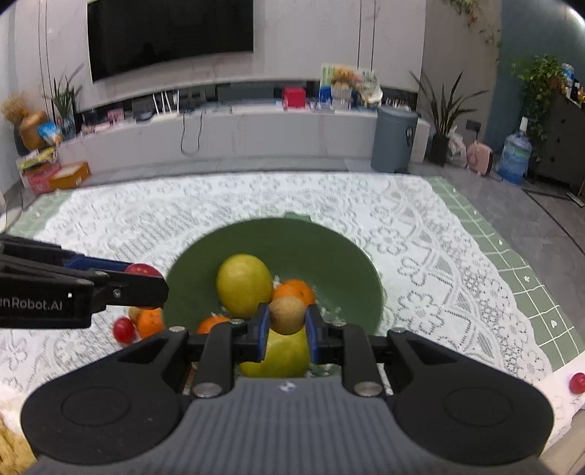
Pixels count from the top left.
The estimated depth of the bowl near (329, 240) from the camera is 290mm.
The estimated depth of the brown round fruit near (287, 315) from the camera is 137mm.
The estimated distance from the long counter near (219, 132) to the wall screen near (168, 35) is 802mm.
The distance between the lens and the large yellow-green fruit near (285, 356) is 201mm.
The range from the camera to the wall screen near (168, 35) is 1244mm.
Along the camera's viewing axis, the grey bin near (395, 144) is 1435mm out.
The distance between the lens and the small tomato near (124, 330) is 250mm.
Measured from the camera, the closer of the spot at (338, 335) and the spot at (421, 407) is the spot at (421, 407).
